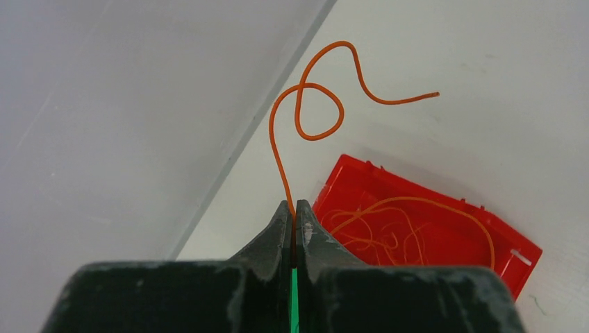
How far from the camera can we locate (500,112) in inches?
12.40

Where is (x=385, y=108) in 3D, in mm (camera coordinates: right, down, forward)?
(109, -75, 381)

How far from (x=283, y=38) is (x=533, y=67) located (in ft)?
1.09

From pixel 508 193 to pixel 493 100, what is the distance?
10.4 centimetres

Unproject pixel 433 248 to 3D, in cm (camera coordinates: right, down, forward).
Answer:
(13.6, 8.1, 30.2)

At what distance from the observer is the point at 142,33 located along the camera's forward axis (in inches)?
13.17

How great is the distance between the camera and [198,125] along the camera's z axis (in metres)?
0.43

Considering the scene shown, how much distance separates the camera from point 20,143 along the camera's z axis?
298 mm

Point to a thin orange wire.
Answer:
[305,111]

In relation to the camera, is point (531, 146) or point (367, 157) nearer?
point (531, 146)

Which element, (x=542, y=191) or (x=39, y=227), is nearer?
(x=542, y=191)

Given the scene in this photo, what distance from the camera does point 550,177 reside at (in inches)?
10.90

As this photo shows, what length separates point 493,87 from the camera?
1.070 ft

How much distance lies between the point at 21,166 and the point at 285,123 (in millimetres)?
310

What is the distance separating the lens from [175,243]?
1.588ft

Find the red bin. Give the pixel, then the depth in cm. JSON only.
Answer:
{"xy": [430, 222], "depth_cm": 30.7}

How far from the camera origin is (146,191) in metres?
0.42

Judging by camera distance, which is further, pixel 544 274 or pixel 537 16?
pixel 537 16

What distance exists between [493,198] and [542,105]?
10.6cm
